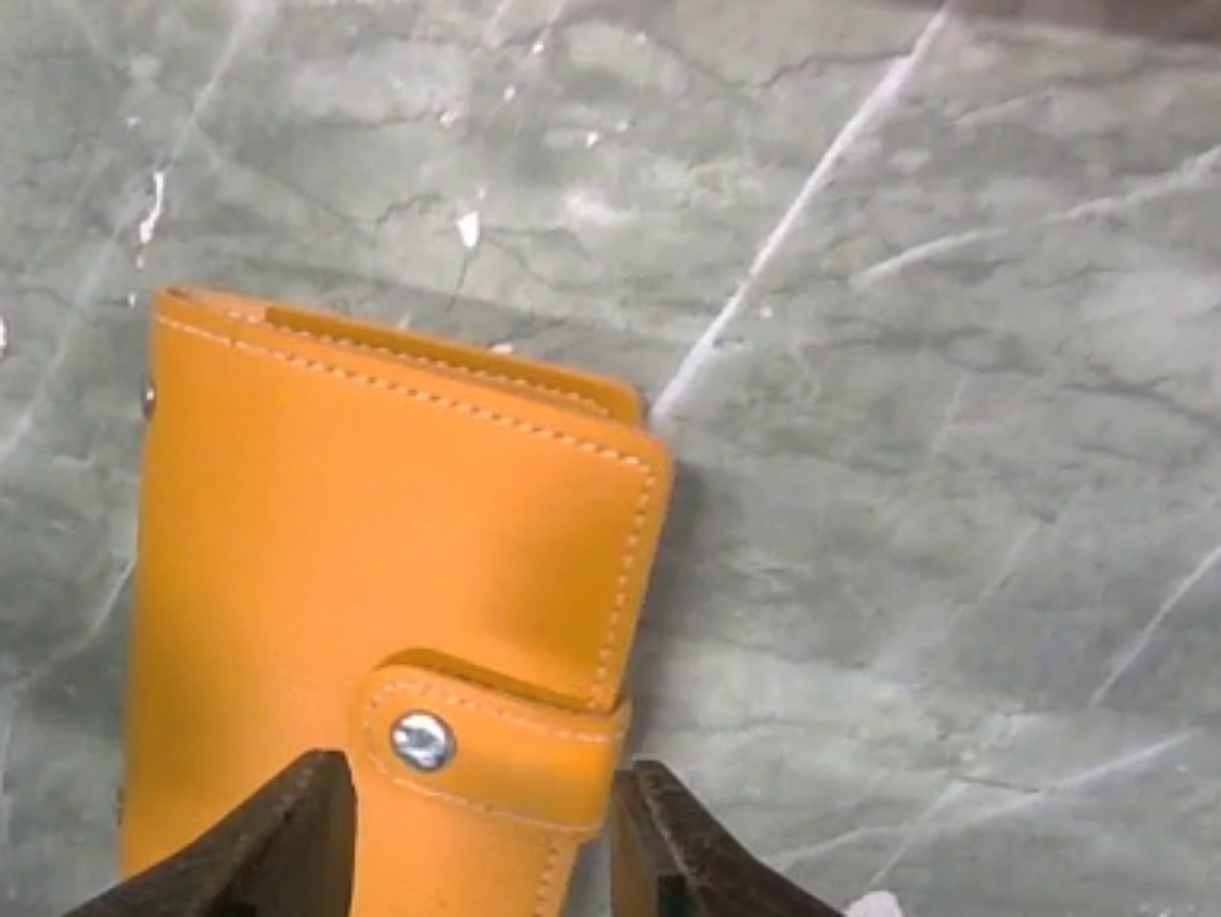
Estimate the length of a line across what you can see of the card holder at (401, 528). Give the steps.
Real size ≈ 7.7 cm
Edge pixels: (134, 624), (628, 716)
Size in pixels = √((628 - 134)² + (716 - 624)²) = 502 px
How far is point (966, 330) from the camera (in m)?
0.170
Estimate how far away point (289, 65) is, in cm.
17.5
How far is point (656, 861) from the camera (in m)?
0.108
